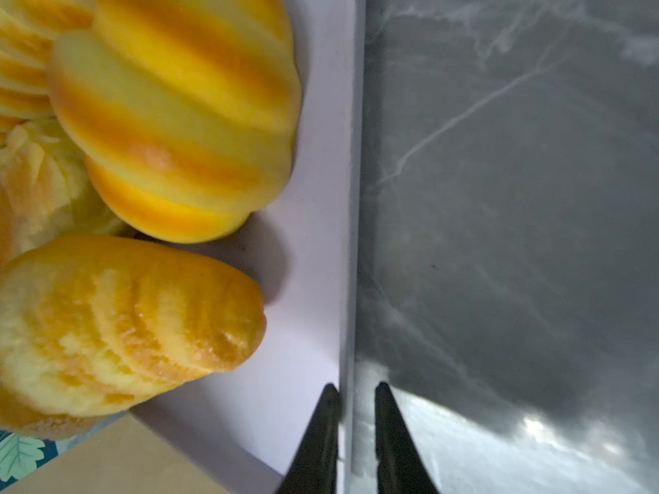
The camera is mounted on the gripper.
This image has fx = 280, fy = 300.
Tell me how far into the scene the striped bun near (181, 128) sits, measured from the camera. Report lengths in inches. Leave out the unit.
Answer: 2.8
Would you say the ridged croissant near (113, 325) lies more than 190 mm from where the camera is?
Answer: no
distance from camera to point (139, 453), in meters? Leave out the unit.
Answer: 0.167
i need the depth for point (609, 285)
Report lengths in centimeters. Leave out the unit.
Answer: 6.2
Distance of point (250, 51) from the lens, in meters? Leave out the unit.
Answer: 0.072
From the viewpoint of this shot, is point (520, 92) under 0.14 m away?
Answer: yes
